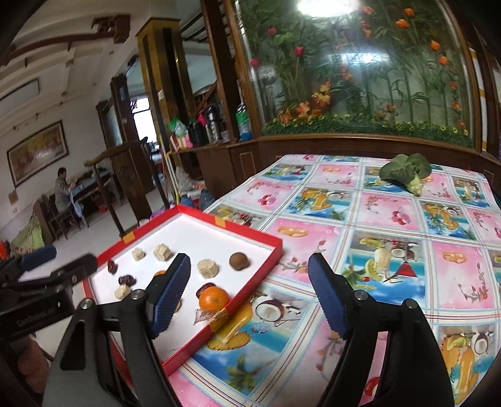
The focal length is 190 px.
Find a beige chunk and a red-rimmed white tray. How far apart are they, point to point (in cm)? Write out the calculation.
Beige chunk: at (207, 267), depth ≈ 24.5 cm
Red-rimmed white tray: at (188, 231), depth ≈ 35.9 cm
Gap in the image plane ≈ 7.0 cm
Depth gap = 35.9 - 24.5 = 11.4 cm
Distance = sqrt(gap in the image plane^2 + depth gap^2) = sqrt(7.0^2 + 11.4^2) = 13.4 cm
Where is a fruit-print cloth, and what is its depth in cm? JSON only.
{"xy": [291, 365], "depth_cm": 13.1}
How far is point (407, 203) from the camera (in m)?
0.302
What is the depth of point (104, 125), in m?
3.472
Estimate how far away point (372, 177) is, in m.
0.433
